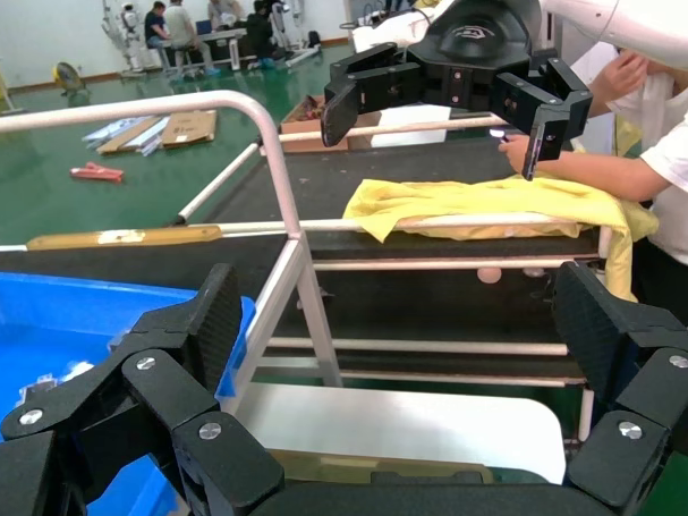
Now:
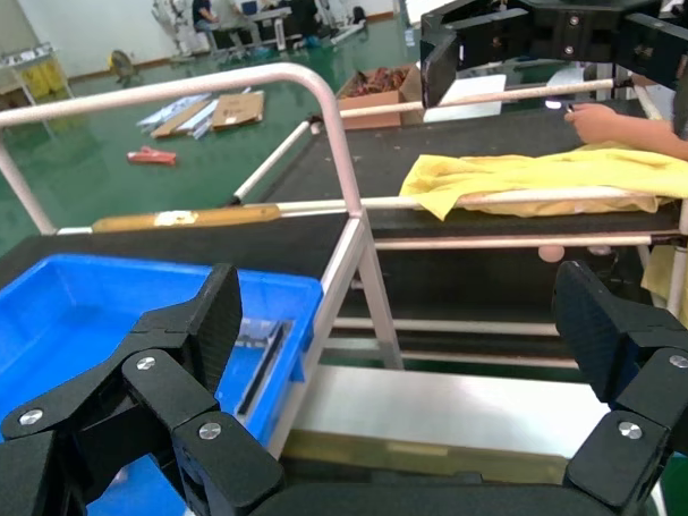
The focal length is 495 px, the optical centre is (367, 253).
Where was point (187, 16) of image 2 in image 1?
[139, 32]
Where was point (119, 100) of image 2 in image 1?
[60, 119]
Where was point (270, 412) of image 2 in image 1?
hidden
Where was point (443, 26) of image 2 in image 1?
[346, 76]
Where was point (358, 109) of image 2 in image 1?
[306, 133]
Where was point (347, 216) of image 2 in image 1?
[286, 237]
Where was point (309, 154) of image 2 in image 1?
[257, 176]
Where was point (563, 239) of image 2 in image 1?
[495, 262]
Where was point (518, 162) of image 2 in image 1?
[455, 188]
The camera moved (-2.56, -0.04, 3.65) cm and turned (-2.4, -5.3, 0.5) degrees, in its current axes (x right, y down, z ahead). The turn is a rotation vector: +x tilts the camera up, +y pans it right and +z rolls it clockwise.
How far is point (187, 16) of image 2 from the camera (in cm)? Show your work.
Match in image 1: (139, 32)
Lens distortion: small
Without the rotation = (139, 32) rotated by (2.4, 5.3, -0.5) degrees = (187, 17)
Shift in y = 17 - 16 = 1 px, too small to triangulate
Estimated depth ≈ 613.2 cm
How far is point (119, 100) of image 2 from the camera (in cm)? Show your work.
Match in image 1: (60, 119)
Lens distortion: small
Without the rotation = (60, 119) rotated by (2.4, 5.3, -0.5) degrees = (116, 106)
Shift in y = 106 - 100 = 6 px, too small to triangulate
Estimated depth ≈ 80.8 cm
